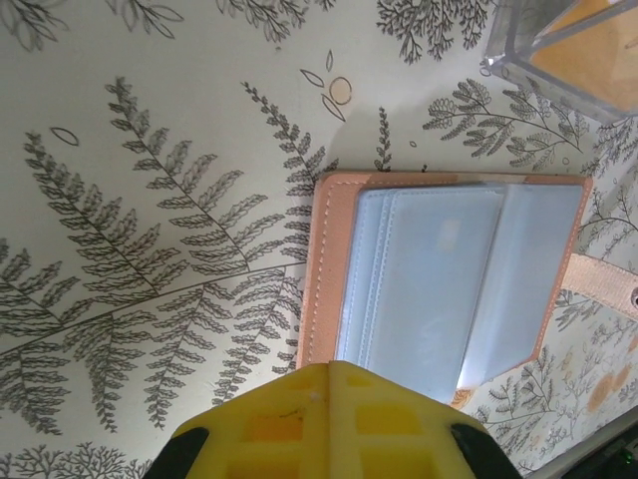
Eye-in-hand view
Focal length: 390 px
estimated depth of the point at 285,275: 12 centimetres
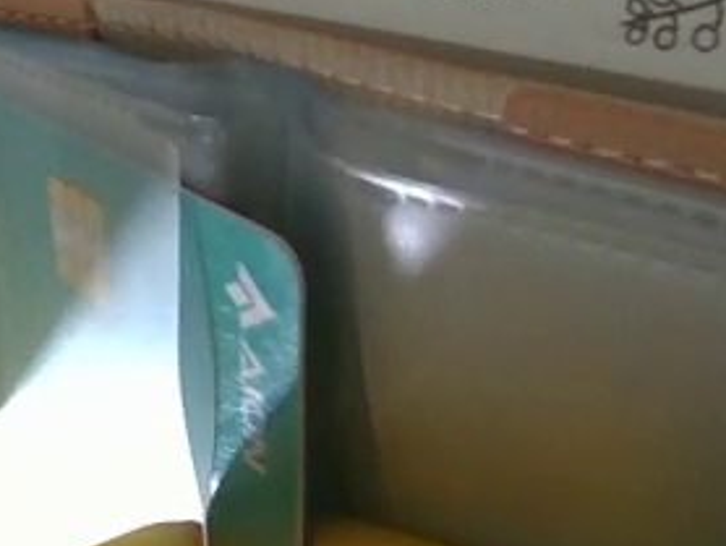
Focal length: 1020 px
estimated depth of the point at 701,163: 6 centimetres
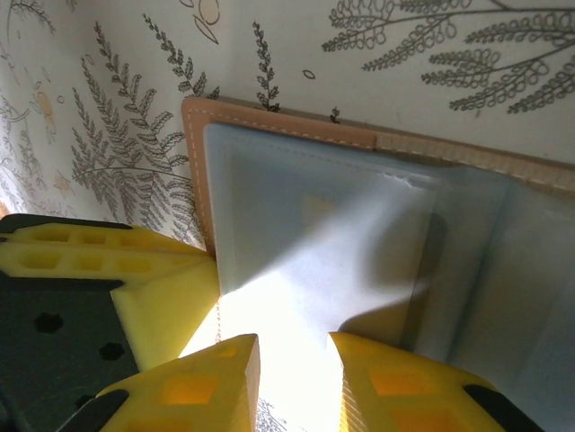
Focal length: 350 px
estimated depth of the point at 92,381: 9 centimetres
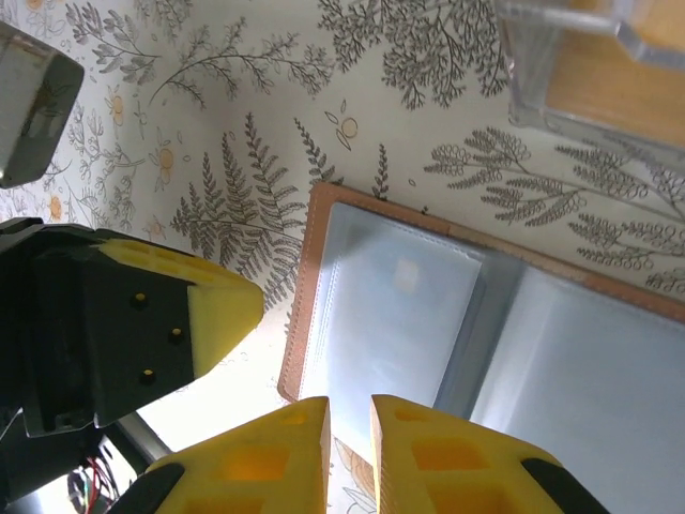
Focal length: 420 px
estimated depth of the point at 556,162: 12 centimetres
